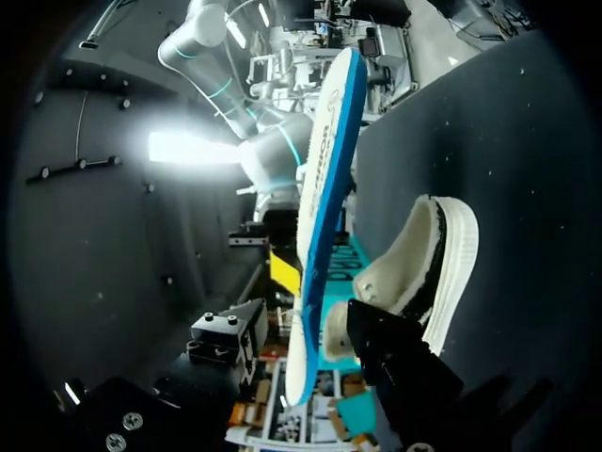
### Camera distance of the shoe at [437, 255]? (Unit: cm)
approximately 14.4 cm

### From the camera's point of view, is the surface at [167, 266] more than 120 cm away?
yep

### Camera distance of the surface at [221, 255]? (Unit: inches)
approximately 169.2 in

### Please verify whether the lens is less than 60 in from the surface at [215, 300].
nope

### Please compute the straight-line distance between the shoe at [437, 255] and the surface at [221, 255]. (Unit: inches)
approximately 184.0 in

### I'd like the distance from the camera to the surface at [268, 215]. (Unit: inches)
approximately 8.9 in

